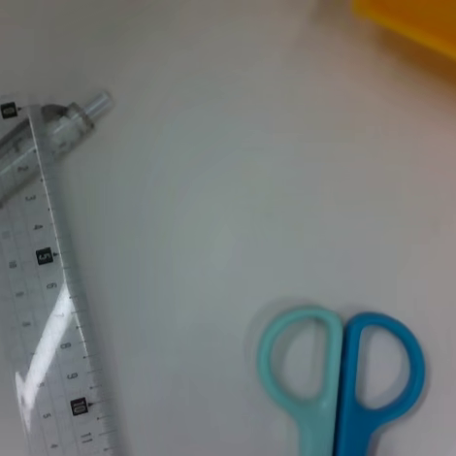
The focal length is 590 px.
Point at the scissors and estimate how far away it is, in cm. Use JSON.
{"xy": [333, 421], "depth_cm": 18.4}
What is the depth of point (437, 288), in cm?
19.4
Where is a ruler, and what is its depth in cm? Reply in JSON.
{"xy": [47, 329], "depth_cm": 19.5}
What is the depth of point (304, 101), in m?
0.205
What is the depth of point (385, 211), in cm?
19.8
